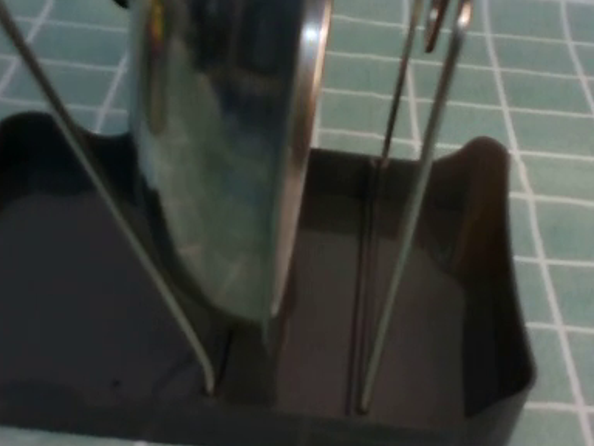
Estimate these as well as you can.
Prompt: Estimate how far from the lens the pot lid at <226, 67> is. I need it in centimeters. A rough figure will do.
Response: 20 centimeters

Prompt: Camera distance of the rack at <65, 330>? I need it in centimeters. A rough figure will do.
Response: 38 centimeters

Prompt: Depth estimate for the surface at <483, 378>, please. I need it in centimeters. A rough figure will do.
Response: 37 centimeters

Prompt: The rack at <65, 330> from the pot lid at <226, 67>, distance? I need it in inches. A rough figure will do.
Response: 8 inches

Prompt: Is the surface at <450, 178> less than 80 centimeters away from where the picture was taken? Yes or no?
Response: Yes

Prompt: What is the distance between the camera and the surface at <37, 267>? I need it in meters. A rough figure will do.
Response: 0.41 meters

